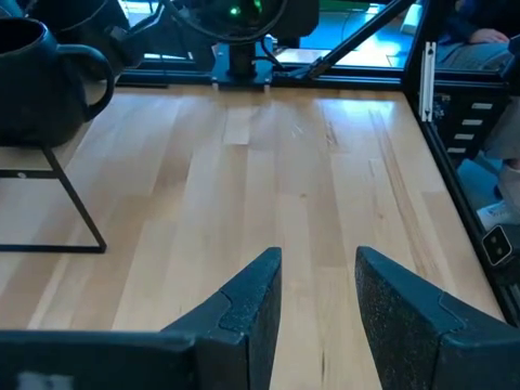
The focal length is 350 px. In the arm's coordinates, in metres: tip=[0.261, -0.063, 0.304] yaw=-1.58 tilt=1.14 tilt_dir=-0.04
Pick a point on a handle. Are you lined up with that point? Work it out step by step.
Handle: pixel (68, 50)
Going straight down, the gripper lands: below the picture
Gap right in the picture ~ -0.217 m
Gap up in the picture ~ 0.276 m
Picture right, in the arm's axes = (cos(yaw), sin(yaw)) = (cos(-1.58), sin(-1.58)) = (-0.009, -1.000)
Picture up, in the arm's axes = (-sin(yaw), cos(yaw)) = (1.000, -0.009)
Move = gap right * picture right + gap up * picture up = -0.217 * (-0.009, -1.000) + 0.276 * (1.000, -0.009) = (0.278, 0.215) m
Target = tip + move = (0.261, -0.063) + (0.278, 0.215) = (0.539, 0.152) m
Distance to move = sqrt(0.278**2 + 0.215**2) = 0.351 m
Lined up (within 0.02 m)? 0.351 >= 0.02, so no
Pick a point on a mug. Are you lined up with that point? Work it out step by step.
Mug: pixel (11, 75)
Going straight down, the gripper lands: below the picture
Gap right in the picture ~ -0.245 m
Gap up in the picture ~ 0.225 m
Picture right, in the arm's axes = (cos(yaw), sin(yaw)) = (cos(-1.58), sin(-1.58)) = (-0.009, -1.000)
Picture up, in the arm's axes = (-sin(yaw), cos(yaw)) = (1.000, -0.009)
Move = gap right * picture right + gap up * picture up = -0.245 * (-0.009, -1.000) + 0.225 * (1.000, -0.009) = (0.227, 0.243) m
Target = tip + move = (0.261, -0.063) + (0.227, 0.243) = (0.488, 0.180) m
Distance to move = sqrt(0.227**2 + 0.243**2) = 0.333 m
Lined up (within 0.02 m)? 0.333 >= 0.02, so no
